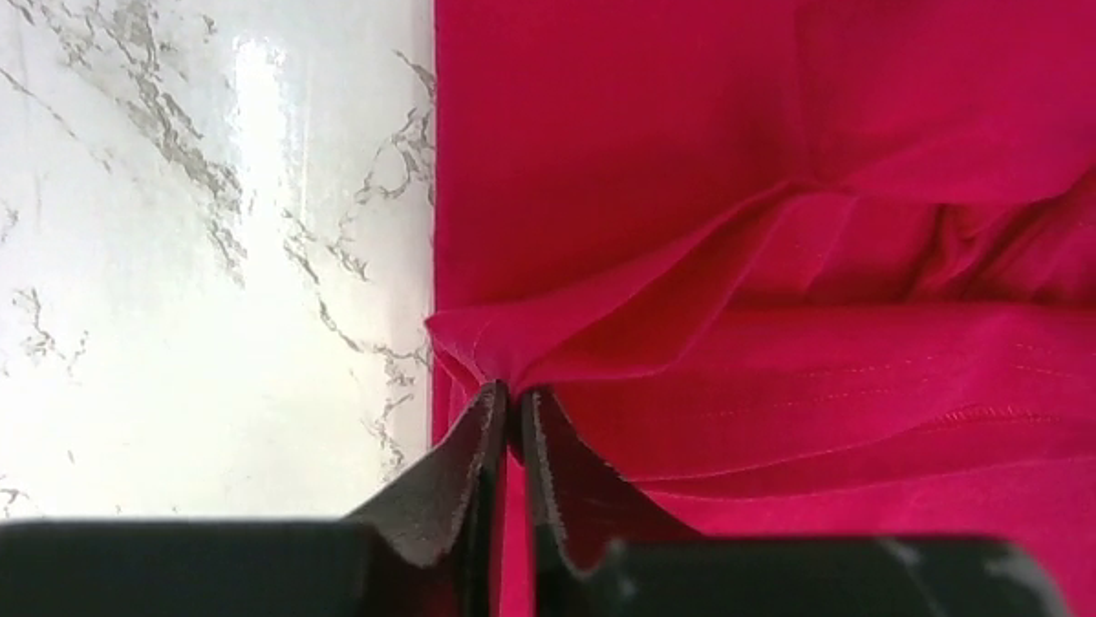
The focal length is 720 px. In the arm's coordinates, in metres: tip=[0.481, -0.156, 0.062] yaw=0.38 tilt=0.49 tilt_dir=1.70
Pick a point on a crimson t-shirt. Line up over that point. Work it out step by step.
Crimson t-shirt: at (747, 103)
Going straight down, the gripper lands at: (501, 353)
Error right in the image ≈ 0.062 m
Error up in the image ≈ 0.053 m
Image right, in the arm's axes = (cos(yaw), sin(yaw)) = (cos(0.38), sin(0.38)) = (0.929, 0.371)
Image up, in the arm's axes = (-sin(yaw), cos(yaw)) = (-0.371, 0.929)
Move = error right × image right + error up × image up = 0.062 × (0.929, 0.371) + 0.053 × (-0.371, 0.929) = (0.038, 0.072) m
Goal = tip + move = (0.481, -0.156) + (0.038, 0.072) = (0.519, -0.084) m
Distance to move = √(0.038² + 0.072²) = 0.081 m
Lined up before the move (within 0.02 m)? 0.081 ≥ 0.02, so no
